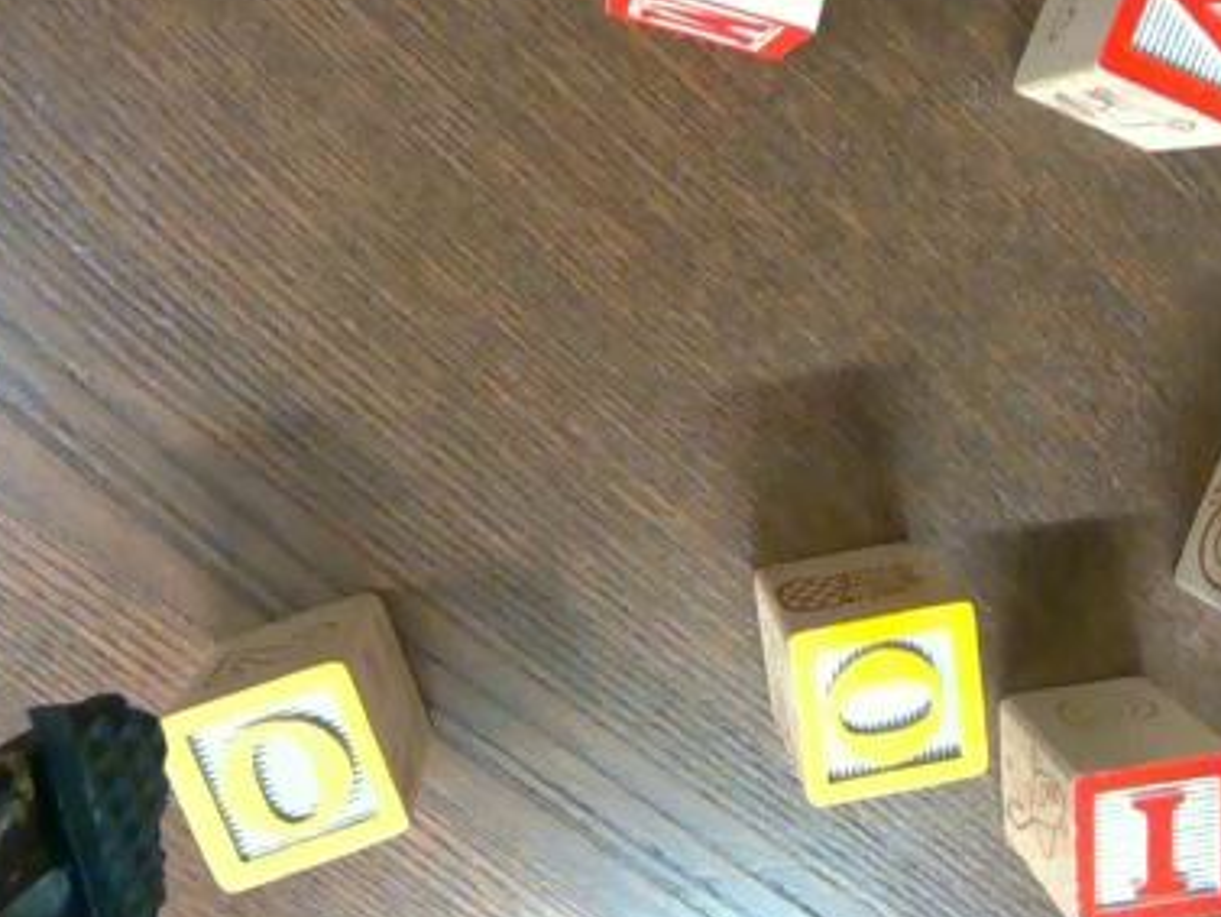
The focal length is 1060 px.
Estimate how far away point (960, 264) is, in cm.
19.2
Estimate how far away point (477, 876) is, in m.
0.20
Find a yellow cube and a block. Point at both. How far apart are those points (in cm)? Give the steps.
Yellow cube: at (863, 617), depth ≈ 16.6 cm
Block: at (1180, 14), depth ≈ 15.8 cm
Offset in the image plane ≈ 10.4 cm
Depth offset = 16.6 − 15.8 = 0.8 cm
Straight-line distance = √(offset in the image plane² + depth offset²) = √(10.4² + 0.8²) = 10.4 cm
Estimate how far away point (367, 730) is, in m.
0.16
